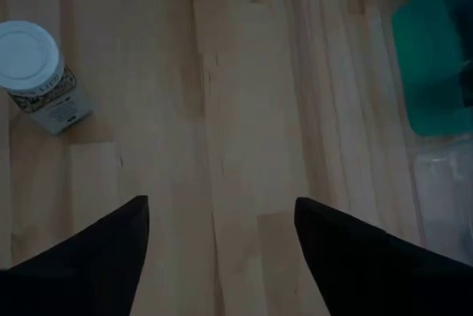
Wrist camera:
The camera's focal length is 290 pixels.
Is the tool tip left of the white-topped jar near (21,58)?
nope
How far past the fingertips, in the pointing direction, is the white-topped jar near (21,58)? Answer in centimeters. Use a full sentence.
To be level with the white-topped jar near (21,58), the gripper must still advance 8.6 cm.
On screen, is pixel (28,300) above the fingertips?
Nope.
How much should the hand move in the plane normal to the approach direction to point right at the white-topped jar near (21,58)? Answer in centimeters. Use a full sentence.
It's 11.6 cm left and 5.0 cm up in the gripper's frame.
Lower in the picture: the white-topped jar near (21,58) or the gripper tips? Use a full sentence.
The gripper tips are lower in the picture.
